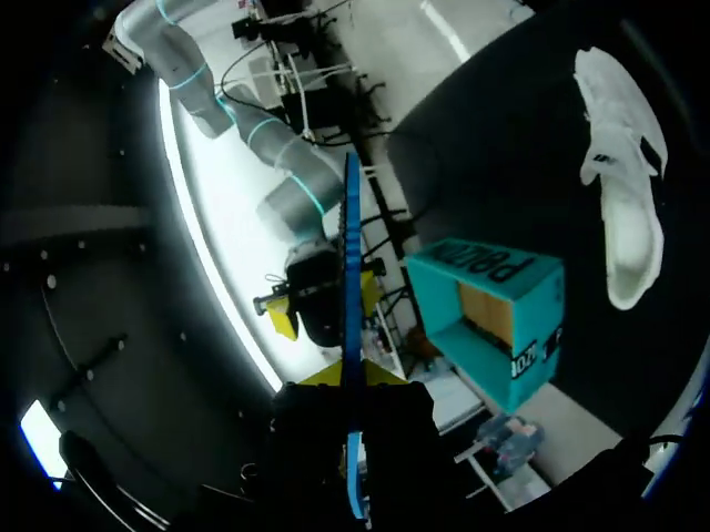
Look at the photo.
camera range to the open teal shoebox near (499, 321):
53.6 centimeters
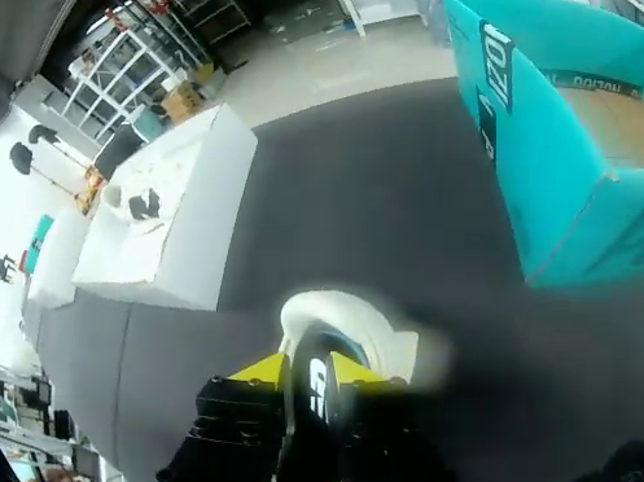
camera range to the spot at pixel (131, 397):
31.8 centimeters
